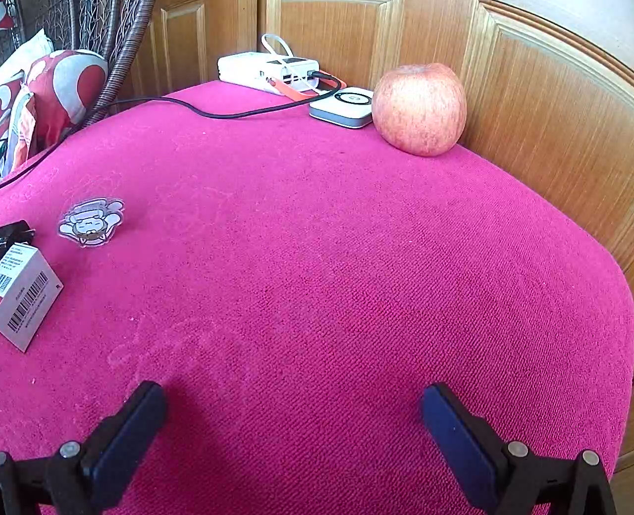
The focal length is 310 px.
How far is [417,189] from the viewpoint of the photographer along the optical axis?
20.7cm

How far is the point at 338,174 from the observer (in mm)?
212

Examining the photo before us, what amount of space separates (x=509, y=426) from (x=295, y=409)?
0.316 feet

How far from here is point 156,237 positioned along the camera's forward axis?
16.0cm

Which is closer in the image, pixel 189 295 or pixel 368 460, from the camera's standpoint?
pixel 368 460

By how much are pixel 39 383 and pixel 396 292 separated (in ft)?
0.605

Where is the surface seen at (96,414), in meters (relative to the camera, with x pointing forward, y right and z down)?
(0.090, -0.091, 0.063)

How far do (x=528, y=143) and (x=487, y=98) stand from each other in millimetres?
59

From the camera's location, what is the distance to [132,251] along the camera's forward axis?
0.500 ft

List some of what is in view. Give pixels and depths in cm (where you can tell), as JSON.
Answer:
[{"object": "white power bank", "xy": [268, 72], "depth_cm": 32.5}, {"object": "cartoon keychain", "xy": [92, 221], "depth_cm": 14.3}, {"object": "apple", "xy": [418, 109], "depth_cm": 20.4}, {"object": "wooden cabinet", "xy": [569, 134]}, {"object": "box", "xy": [20, 297]}]

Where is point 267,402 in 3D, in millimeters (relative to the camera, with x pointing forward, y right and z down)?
(105, -18, 54)

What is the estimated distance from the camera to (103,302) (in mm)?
128

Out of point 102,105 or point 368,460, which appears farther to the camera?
point 102,105

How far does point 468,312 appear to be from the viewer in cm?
13.9

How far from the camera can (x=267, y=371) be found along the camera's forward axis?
0.114 metres

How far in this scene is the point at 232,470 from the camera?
0.085m

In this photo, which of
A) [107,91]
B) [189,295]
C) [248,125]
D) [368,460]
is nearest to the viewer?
[368,460]

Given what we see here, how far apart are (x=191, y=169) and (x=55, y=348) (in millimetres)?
158
